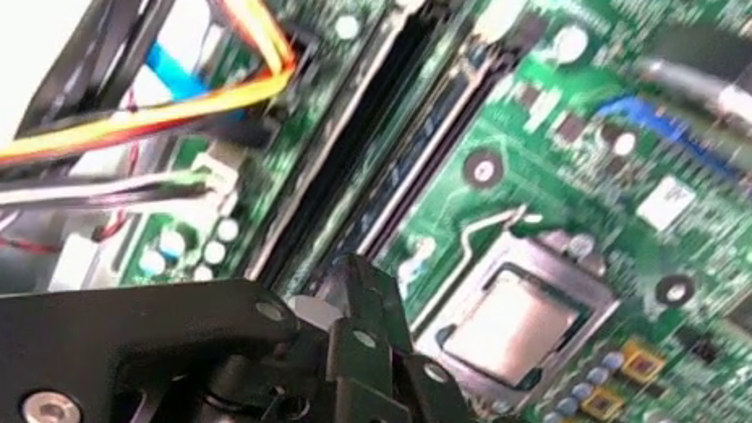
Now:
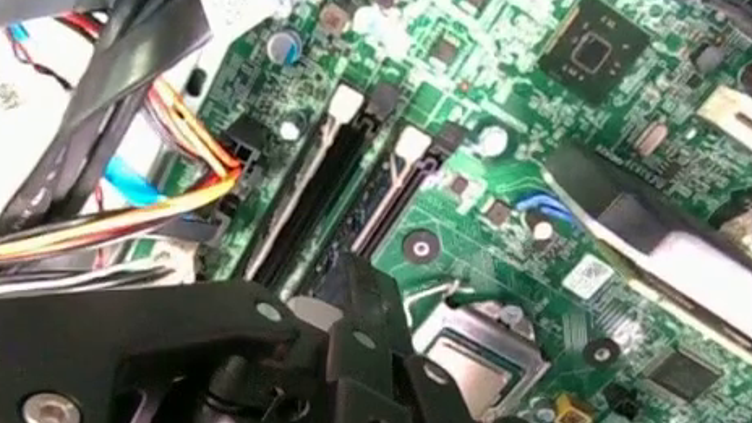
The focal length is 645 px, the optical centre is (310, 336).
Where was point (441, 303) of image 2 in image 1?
[504, 233]
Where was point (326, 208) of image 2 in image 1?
[382, 123]
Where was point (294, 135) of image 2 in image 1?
[351, 33]
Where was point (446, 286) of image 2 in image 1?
[510, 213]
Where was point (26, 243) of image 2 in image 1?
[57, 139]
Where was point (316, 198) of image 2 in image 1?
[373, 110]
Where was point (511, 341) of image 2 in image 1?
[579, 276]
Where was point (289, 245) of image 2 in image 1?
[340, 165]
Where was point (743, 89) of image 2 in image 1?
out of view
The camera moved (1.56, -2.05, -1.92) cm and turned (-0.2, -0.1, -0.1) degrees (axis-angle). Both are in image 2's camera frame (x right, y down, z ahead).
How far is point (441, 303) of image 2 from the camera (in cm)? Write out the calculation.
Same point in image 1: (504, 233)
Lens distortion: small
Without the rotation = (504, 233) rotated by (0.2, 0.1, 0.1) degrees = (506, 231)
Parallax in y = 231 - 303 = -72 px
Pixels from centre = 231 - 336 = -105 px
Depth = (focal length · move down - pixels from centre · move ahead) / parallax = (645 · (-2.05) - (-105) · (-1.92)) / (-72) = (-1322.25 - 201.6) / (-72) = -1523.85 / (-72) = 21.2 cm
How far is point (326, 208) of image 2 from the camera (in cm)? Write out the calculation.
Same point in image 1: (382, 123)
Lens distortion: small
Without the rotation = (382, 123) rotated by (0.2, 0.1, 0.1) degrees = (384, 121)
Parallax in y = 121 - 208 = -87 px
Pixels from centre = 121 - 336 = -215 px
Depth = (focal length · move down - pixels from centre · move ahead) / parallax = (645 · (-2.05) - (-215) · (-1.92)) / (-87) = (-1322.25 - 412.8) / (-87) = -1735.05 / (-87) = 19.9 cm
